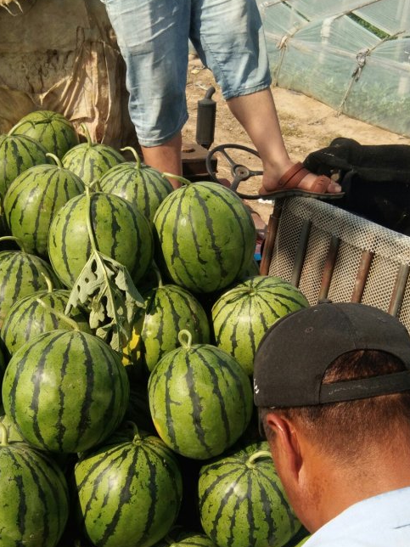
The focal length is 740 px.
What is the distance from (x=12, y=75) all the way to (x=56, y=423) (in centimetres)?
265

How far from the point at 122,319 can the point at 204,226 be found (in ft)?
1.76

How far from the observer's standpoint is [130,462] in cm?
250

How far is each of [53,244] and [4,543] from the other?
1276 millimetres

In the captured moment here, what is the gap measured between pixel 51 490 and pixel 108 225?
42.2 inches

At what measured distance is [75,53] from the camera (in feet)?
14.5

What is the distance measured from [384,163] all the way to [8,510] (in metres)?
3.18

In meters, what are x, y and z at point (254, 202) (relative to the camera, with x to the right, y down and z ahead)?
(0.55, -0.78, 8.32)

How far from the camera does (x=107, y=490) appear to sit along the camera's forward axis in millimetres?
2442

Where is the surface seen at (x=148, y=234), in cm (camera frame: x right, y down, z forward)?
(-24, -16, 310)

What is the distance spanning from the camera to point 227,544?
257cm

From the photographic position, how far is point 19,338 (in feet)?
9.23

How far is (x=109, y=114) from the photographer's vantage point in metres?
4.49

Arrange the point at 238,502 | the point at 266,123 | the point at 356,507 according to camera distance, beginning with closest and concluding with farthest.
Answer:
the point at 356,507 < the point at 238,502 < the point at 266,123

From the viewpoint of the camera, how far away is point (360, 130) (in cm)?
1326

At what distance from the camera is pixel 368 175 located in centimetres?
433

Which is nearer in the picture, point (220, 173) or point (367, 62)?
point (220, 173)

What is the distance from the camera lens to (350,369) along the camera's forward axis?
148cm

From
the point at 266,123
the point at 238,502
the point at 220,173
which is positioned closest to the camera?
the point at 238,502

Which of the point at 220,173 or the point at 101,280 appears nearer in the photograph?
the point at 101,280

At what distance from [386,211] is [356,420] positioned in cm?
324

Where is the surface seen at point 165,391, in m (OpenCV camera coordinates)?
(-0.14, 0.42, 2.62)

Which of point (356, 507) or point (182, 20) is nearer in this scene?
point (356, 507)
